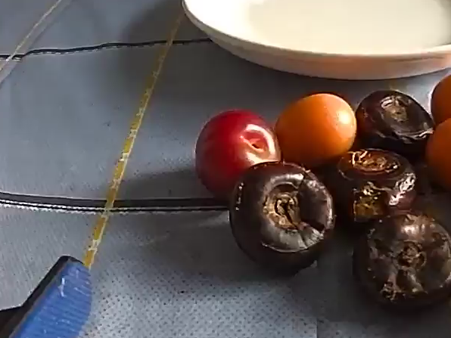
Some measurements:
Query: What distance is the white plate from the camera at in m?
Result: around 0.363 meters
Query: The dark purple fruit located at (x=281, y=212) width in m?
Result: around 0.041 meters
Query: distance from camera to the red fruit located at (x=234, y=141) in m?
Result: around 0.205 meters
